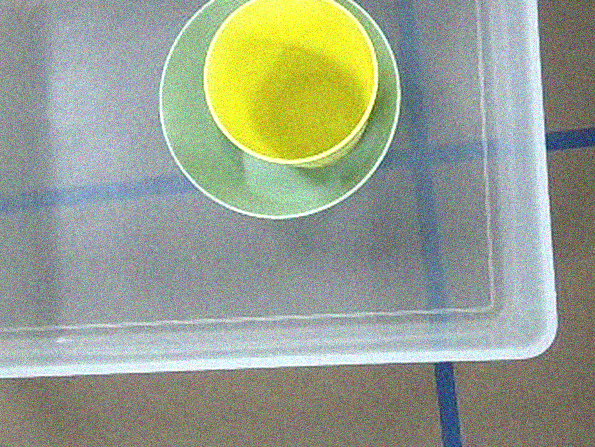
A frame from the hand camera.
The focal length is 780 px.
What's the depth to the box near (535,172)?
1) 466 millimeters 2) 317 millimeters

2

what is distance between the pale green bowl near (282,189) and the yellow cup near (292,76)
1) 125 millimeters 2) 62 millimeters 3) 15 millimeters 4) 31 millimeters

2

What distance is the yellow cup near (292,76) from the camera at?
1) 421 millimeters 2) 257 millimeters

1

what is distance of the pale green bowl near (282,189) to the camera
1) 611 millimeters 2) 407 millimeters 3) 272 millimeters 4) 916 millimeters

2

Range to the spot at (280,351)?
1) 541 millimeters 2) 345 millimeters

2

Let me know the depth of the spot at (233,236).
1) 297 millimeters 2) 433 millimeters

2

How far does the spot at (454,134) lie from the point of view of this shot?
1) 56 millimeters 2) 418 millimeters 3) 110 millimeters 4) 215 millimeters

2

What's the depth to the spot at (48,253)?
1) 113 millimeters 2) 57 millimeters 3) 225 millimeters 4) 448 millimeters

4

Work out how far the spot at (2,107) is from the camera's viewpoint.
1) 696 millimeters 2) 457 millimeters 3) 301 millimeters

2

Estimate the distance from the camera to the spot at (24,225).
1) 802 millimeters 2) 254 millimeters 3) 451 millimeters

3

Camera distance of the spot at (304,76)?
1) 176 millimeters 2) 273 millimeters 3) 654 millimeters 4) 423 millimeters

4

